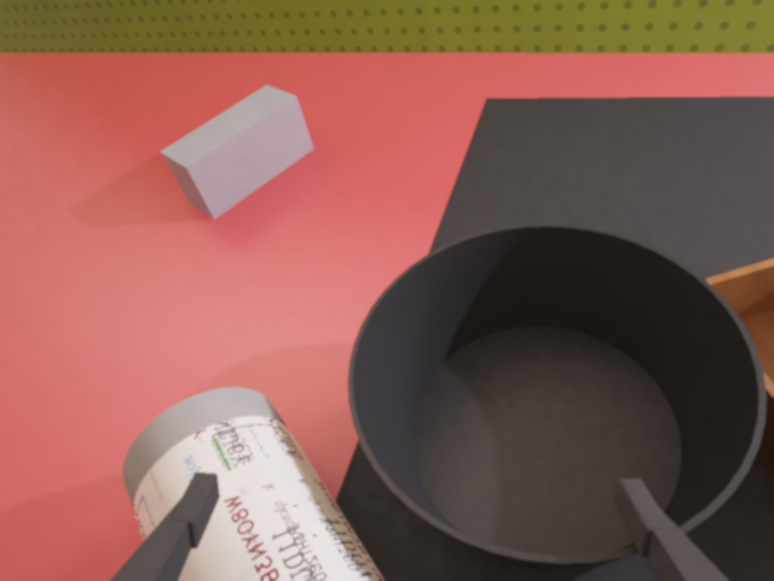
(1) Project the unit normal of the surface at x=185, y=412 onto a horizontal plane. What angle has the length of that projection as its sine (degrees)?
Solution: 7
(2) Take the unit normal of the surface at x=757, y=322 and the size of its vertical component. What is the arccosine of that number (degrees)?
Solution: 1
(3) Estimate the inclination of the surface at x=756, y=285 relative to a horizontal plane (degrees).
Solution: 90
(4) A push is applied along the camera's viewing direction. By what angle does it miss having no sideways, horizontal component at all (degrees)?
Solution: 44
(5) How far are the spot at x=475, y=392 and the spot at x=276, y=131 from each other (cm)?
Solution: 21.7
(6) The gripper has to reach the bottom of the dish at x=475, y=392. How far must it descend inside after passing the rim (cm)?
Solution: 4.6
